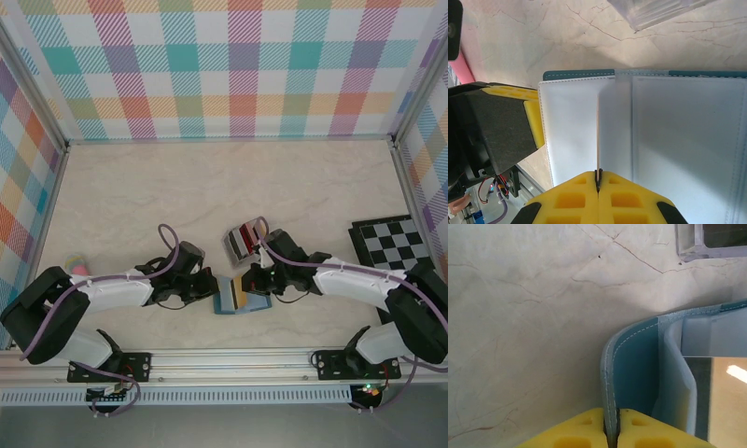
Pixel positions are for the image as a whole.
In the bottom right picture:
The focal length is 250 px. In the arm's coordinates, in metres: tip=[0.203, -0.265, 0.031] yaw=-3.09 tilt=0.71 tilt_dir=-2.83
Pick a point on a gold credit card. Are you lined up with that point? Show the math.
Gold credit card: at (744, 398)
Spot straight below the gripper: (589, 406)
Gap right in the picture ~ 0.053 m
Gap up in the picture ~ 0.000 m
Picture right, in the arm's axes = (cos(yaw), sin(yaw)) = (cos(-3.09), sin(-3.09)) = (-0.999, -0.052)
Picture up, in the arm's axes = (-sin(yaw), cos(yaw)) = (0.052, -0.999)
Move = gap right * picture right + gap up * picture up = 0.053 * (-0.999, -0.052) + 0.000 * (0.052, -0.999) = (-0.053, -0.003) m
Goal = tip + move = (0.203, -0.265) + (-0.053, -0.003) = (0.150, -0.268) m
Distance to move = sqrt((-0.053)**2 + (-0.003)**2) = 0.053 m
Lined up (within 0.02 m)? 0.053 >= 0.02, so no
